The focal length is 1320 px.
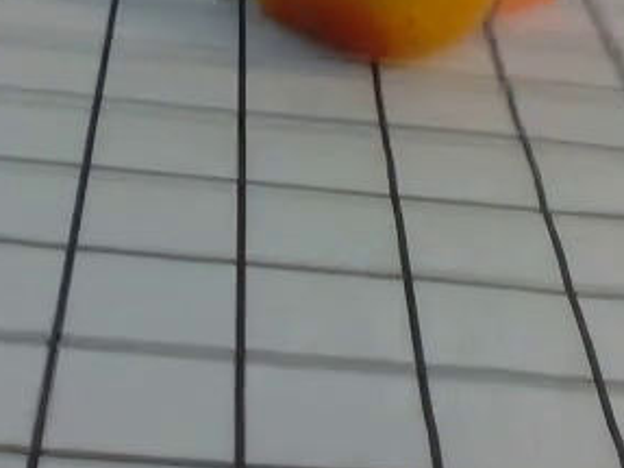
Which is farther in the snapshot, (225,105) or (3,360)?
(225,105)

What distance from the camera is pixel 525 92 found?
0.478 metres

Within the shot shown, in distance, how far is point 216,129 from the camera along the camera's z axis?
0.430m

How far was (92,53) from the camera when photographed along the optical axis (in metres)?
0.459

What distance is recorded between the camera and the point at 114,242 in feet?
1.228

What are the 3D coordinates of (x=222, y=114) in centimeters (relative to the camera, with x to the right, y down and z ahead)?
(-3.0, -4.0, 43.8)

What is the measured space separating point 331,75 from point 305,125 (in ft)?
0.118

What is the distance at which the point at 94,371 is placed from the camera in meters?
0.332

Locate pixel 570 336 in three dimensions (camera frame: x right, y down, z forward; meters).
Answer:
(0.072, 0.028, 0.371)

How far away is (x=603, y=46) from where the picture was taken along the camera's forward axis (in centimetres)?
51.5

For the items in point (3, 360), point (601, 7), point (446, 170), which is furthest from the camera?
point (601, 7)

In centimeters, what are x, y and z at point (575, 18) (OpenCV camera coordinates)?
(10.5, -8.6, 53.1)

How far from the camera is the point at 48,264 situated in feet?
1.188

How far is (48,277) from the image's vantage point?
0.358 metres

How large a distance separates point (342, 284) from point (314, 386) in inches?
1.72

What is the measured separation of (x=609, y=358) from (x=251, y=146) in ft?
0.434

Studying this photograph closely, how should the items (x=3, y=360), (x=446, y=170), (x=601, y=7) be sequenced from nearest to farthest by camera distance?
(x=3, y=360)
(x=446, y=170)
(x=601, y=7)

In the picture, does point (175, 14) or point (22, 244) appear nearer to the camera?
point (22, 244)

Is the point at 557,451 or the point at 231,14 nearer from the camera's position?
the point at 557,451

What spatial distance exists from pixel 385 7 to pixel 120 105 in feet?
0.317

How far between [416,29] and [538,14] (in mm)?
89

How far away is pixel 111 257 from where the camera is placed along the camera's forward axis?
36.9 centimetres

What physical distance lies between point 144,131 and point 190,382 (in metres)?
0.116
